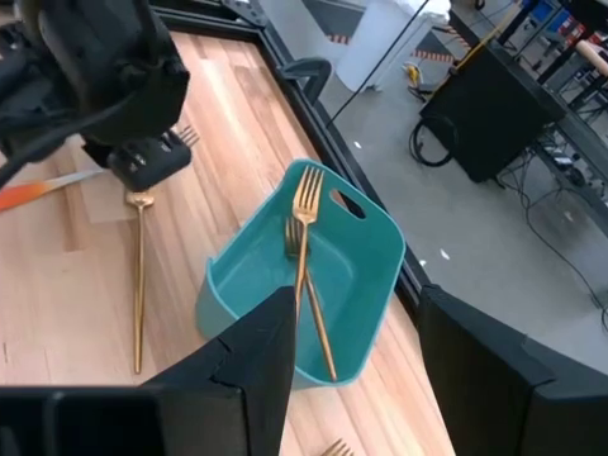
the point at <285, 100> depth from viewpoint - 613 mm
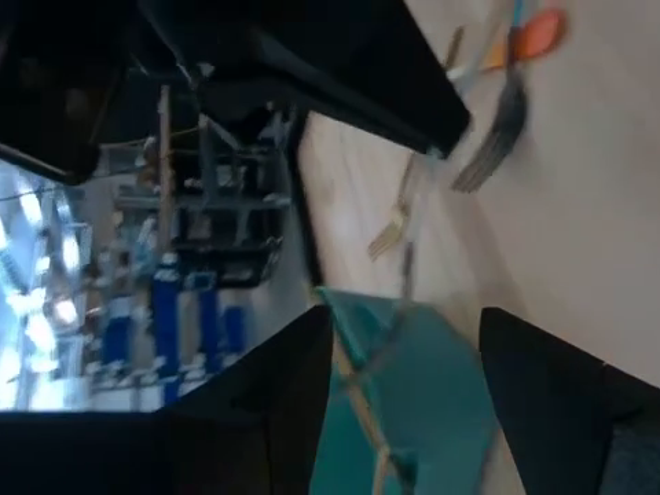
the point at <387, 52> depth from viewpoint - 112 mm
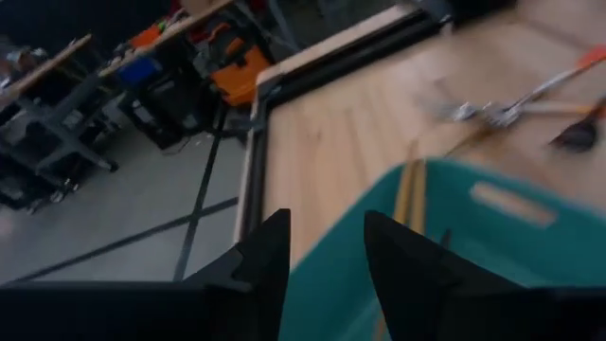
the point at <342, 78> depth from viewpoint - 512 mm
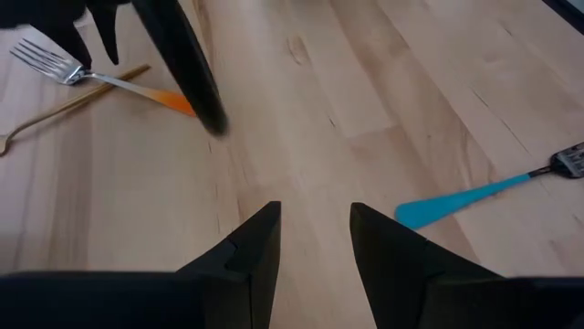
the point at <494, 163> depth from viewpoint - 216 mm
